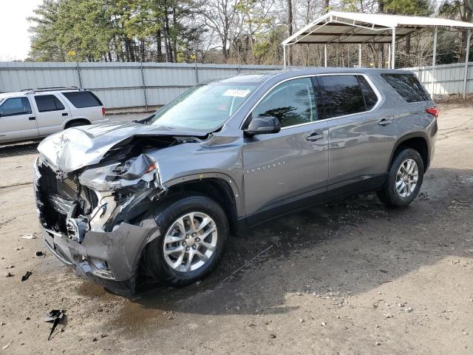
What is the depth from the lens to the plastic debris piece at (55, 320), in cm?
312.4
